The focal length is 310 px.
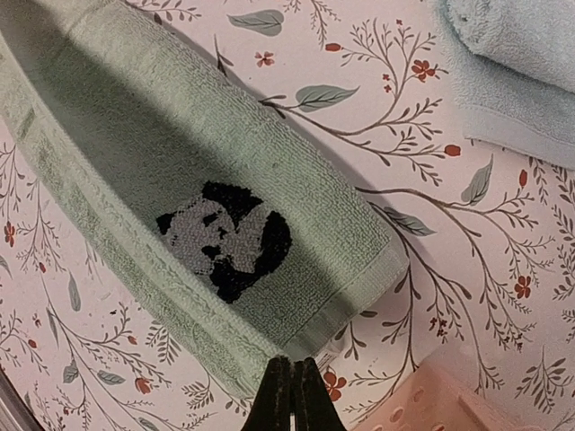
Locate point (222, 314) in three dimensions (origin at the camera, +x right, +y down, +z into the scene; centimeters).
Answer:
(-3.1, 4.8, 13.7)

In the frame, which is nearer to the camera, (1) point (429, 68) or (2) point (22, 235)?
(1) point (429, 68)

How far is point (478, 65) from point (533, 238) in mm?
103

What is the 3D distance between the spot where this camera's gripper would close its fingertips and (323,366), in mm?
65

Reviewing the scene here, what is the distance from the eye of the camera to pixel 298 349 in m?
0.15

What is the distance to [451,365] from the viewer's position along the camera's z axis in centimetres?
14.3

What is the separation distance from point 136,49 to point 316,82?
0.370 ft

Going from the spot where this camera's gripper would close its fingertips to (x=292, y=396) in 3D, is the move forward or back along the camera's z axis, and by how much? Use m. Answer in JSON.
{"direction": "back", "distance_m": 0.019}

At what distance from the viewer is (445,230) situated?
14.4 cm

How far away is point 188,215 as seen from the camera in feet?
0.49

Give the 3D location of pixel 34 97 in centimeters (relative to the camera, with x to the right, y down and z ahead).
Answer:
(-17.5, -8.0, 15.0)

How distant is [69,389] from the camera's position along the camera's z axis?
16.3cm

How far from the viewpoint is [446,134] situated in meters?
0.14

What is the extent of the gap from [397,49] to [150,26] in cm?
14.8

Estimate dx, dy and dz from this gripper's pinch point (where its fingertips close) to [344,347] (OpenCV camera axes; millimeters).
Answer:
(28, 18, 55)

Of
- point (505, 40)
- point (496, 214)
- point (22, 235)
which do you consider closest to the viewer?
point (505, 40)

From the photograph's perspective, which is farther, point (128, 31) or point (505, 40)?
point (128, 31)

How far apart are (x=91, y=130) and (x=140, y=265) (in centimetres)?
8.8

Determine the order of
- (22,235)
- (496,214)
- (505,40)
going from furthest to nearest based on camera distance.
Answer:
1. (22,235)
2. (496,214)
3. (505,40)

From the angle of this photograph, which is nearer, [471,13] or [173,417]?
[471,13]

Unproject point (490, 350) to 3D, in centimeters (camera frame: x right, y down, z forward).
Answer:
(11.9, 8.1, 14.1)

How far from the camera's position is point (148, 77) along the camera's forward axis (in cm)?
15.2

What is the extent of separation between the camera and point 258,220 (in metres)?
0.15

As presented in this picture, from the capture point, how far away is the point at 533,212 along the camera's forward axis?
0.457ft

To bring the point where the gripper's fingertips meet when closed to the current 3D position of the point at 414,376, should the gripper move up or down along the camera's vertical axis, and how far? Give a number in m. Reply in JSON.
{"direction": "down", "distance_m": 0.037}

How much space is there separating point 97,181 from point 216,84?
0.08 meters

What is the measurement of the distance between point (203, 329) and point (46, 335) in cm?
13.8
